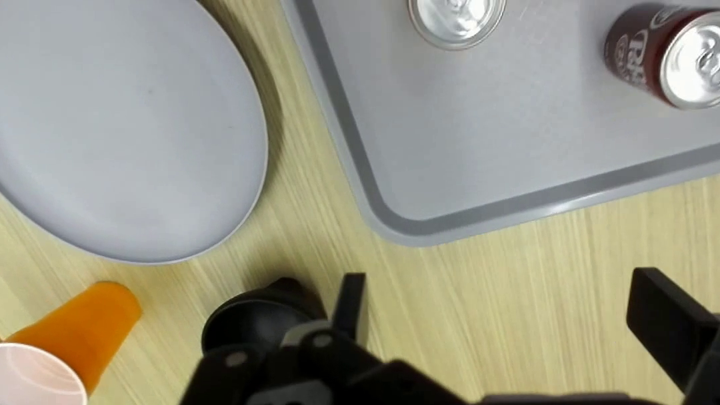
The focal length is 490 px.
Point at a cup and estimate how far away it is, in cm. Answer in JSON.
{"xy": [39, 371], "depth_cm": 42.6}
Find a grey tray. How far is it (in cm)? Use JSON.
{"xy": [496, 135], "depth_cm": 40.9}
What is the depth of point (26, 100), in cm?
41.3
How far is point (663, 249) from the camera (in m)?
0.45
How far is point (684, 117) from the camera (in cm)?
39.4
